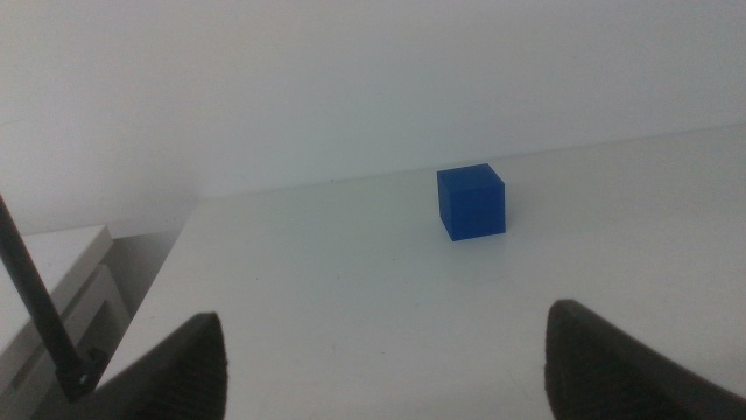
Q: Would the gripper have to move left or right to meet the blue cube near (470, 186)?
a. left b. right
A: b.
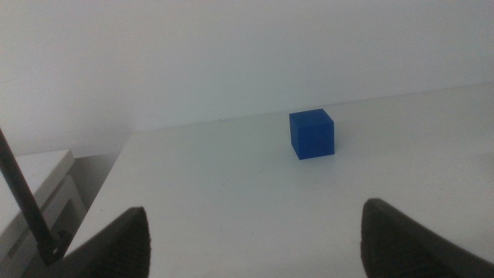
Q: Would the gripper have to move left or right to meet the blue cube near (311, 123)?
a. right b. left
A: a.
